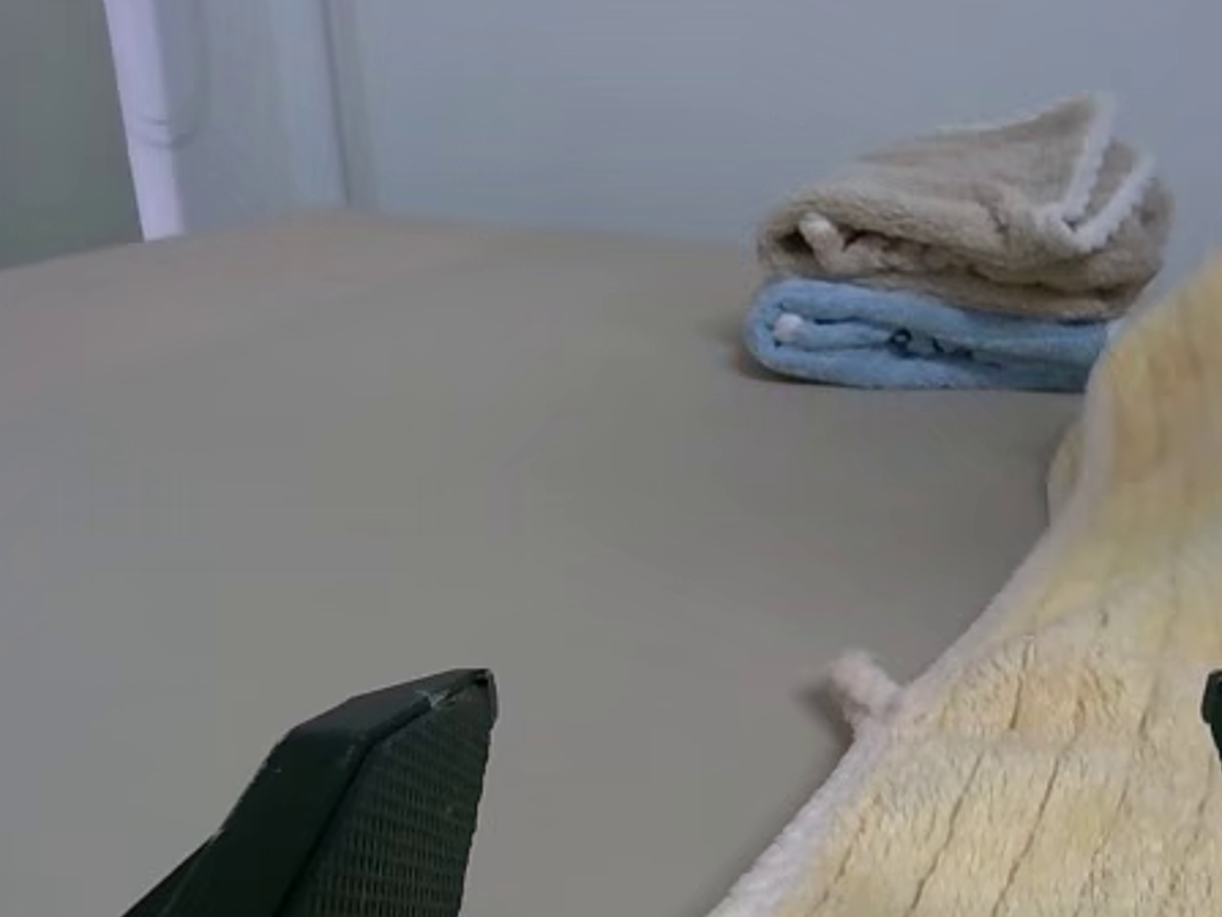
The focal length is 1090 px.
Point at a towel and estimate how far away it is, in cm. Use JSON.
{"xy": [1040, 216], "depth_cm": 40.5}
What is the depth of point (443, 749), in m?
0.090
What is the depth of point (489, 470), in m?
0.355
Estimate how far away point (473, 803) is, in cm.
9.8
